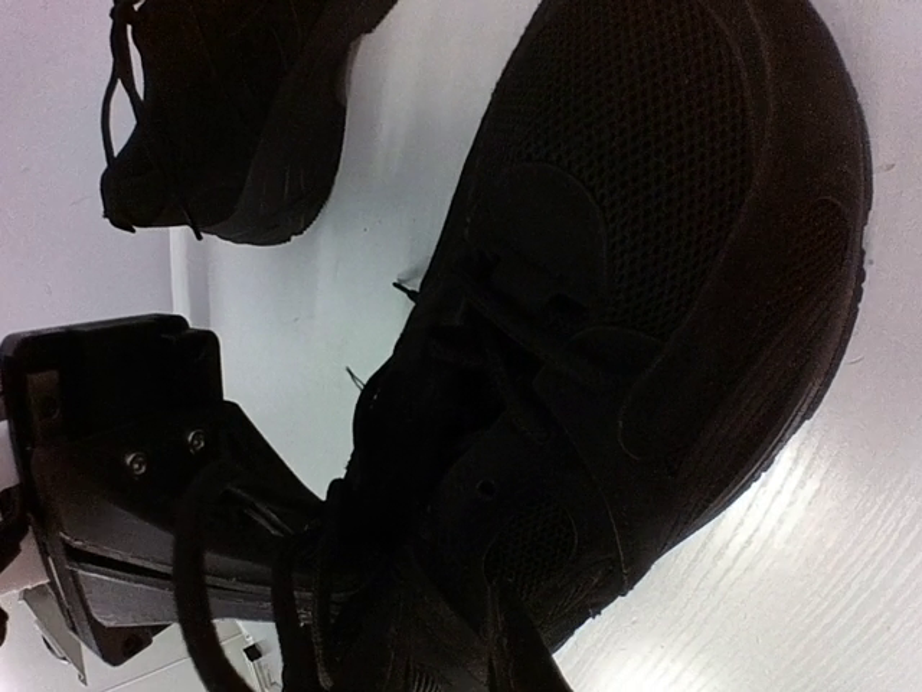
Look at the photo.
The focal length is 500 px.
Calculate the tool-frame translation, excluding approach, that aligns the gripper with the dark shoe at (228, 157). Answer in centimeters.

left: 10 / up: 8

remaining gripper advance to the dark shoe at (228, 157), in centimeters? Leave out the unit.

16

